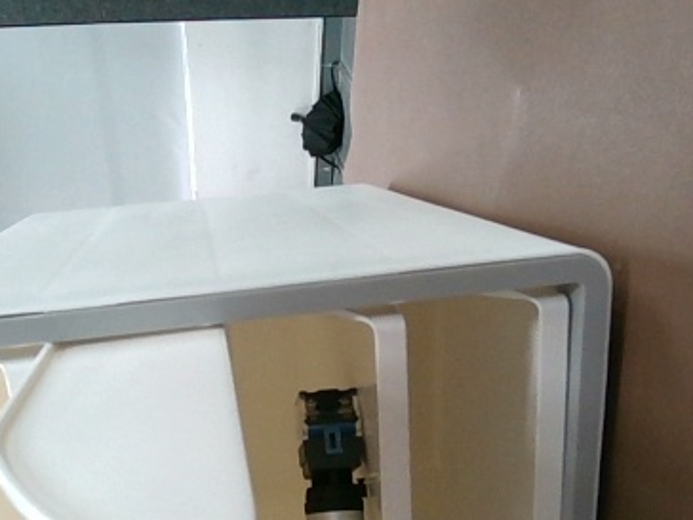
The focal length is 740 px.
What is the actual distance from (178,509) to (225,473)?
0.016 meters

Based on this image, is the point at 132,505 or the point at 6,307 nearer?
the point at 132,505

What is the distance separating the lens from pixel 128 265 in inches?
12.66

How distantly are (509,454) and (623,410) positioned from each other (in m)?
0.068

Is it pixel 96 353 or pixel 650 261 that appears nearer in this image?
pixel 96 353

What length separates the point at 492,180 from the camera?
411 millimetres

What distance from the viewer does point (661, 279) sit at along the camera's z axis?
0.884 ft

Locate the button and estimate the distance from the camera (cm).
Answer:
(334, 469), 35.4 cm

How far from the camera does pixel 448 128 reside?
0.474 meters

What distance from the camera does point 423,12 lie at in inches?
20.13

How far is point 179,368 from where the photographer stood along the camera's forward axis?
0.727 ft

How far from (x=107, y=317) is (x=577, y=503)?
0.203 metres

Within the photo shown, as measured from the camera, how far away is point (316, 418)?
1.181 feet

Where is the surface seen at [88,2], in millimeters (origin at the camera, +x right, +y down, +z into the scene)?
(-895, -884, 2605)

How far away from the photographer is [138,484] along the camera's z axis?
6.03 inches

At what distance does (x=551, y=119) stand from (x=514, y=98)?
4.1cm

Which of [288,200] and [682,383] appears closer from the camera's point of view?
[682,383]

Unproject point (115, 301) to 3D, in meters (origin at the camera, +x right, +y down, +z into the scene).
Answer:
(-0.081, 0.015, 0.254)
